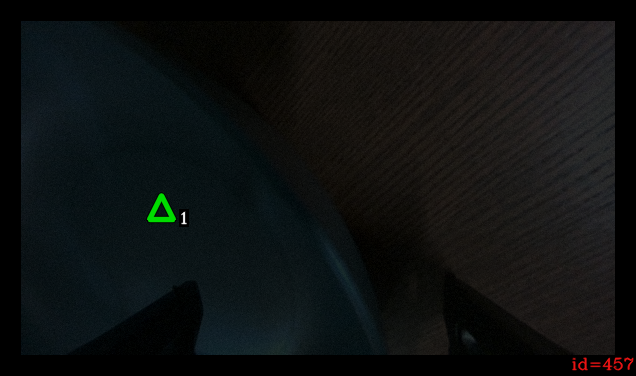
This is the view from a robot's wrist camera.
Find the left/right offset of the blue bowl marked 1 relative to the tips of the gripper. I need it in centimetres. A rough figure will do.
6 left
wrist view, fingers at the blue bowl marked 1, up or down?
up
